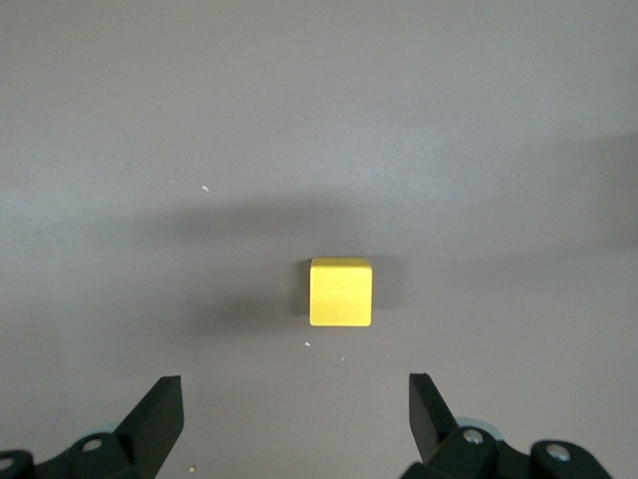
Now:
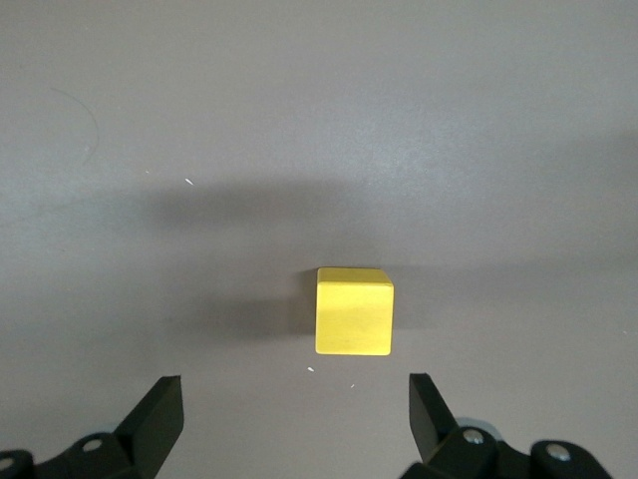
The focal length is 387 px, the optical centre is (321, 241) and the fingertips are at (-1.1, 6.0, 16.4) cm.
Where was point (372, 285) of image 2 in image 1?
[355, 268]
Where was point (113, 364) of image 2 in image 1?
[139, 351]
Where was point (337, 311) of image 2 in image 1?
[326, 290]
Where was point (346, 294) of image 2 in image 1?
[333, 276]
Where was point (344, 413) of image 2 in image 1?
[336, 382]
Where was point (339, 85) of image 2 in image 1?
[326, 107]
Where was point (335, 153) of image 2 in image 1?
[324, 163]
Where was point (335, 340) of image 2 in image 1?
[325, 314]
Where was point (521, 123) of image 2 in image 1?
[477, 136]
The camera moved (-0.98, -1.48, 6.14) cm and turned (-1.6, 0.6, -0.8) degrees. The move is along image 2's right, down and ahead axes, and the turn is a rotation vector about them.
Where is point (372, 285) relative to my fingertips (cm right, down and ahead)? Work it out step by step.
In image 1: (355, 268)
Lens distortion: small
Without the rotation = (355, 268) rotated by (1.6, -0.6, 0.8) degrees = (351, 258)
Shift in y = 258 − 285 = -27 px
Pixels from centre = 258 − 241 = 17 px
Depth = (focal length × move down − pixels from centre × move ahead) ÷ shift = (387 × (-1.48) − 17 × 6.14) ÷ (-27) = (-572.76 − 104.38) ÷ (-27) = -677.14 ÷ (-27) = 25.1 cm
Right of the camera = (x − centre x) × depth ÷ focal length = (372 − 321) × 25.1 ÷ 387 = 3.3 cm
Down from the camera = (y − centre y) × depth ÷ focal length = (285 − 241) × 25.1 ÷ 387 = 2.9 cm
From the fingertips = (right, down, depth) − fingertips = (3.3, 2.9, 25.1) − (-1.1, 6.0, 16.4) = (4.4, -3.1, 8.7) cm
Would closing now pinch that exact spot? no
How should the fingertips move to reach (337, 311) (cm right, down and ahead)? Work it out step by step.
In image 1: (326, 290)
Lens distortion: small
Without the rotation = (326, 290) rotated by (1.6, -0.6, 0.8) degrees = (321, 279)
Shift in y = 279 − 311 = -32 px
Pixels from centre = 279 − 241 = 38 px
Depth = (focal length × move down − pixels from centre × move ahead) ÷ shift = (387 × (-1.48) − 38 × 6.14) ÷ (-32) = (-572.76 − 233.32) ÷ (-32) = -806.08 ÷ (-32) = 25.2 cm
Right of the camera = (x − centre x) × depth ÷ focal length = (337 − 321) × 25.2 ÷ 387 = 1.0 cm
Down from the camera = (y − centre y) × depth ÷ focal length = (311 − 241) × 25.2 ÷ 387 = 4.6 cm
From the fingertips = (right, down, depth) − fingertips = (1.0, 4.6, 25.2) − (-1.1, 6.0, 16.4) = (2.1, -1.4, 8.8) cm
Would closing now pinch that exact spot? no
